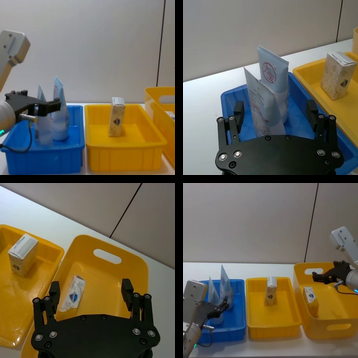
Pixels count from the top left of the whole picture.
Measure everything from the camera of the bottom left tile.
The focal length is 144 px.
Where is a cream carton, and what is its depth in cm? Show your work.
Location: (23, 254)
Opposite edges: (10, 249), (31, 258)
Size in pixels = sqrt((31 - 10)**2 + (258 - 249)**2) = 23 px
Actual size ~ 5.1 cm
Depth = focal length * actual size / size in pixels = 144 * 5.1 / 23 = 31.9 cm
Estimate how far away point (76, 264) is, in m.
0.426
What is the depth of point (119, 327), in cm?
10.9
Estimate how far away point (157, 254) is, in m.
0.496
